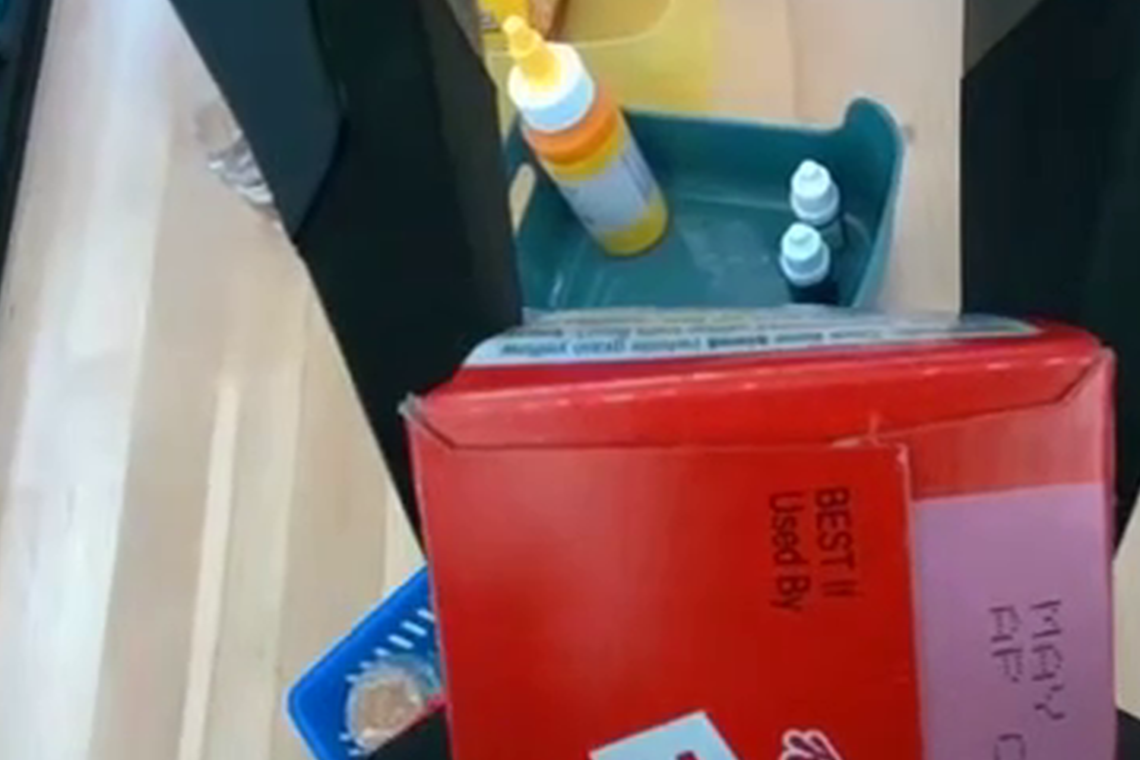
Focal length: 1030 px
As the frame is displayed, does the blue basket located at (397,628) sit down or up from the yellow squeeze bottle?
(A) up (B) down
(B) down
Is the yellow squeeze bottle narrower than a width of 2.4in?
(A) No (B) Yes
(B) Yes
Which side is the blue basket located at (397,628) on compared to the yellow squeeze bottle in the image, right or left?
(A) left (B) right
(A) left
Left or right: which way does the teal bin located at (723,163) travel to reach the blue basket located at (397,628) in this shot?
(A) left (B) right
(A) left
For reaching the blue basket located at (397,628), does the teal bin located at (723,163) go up or down in the picture?
(A) up (B) down
(B) down
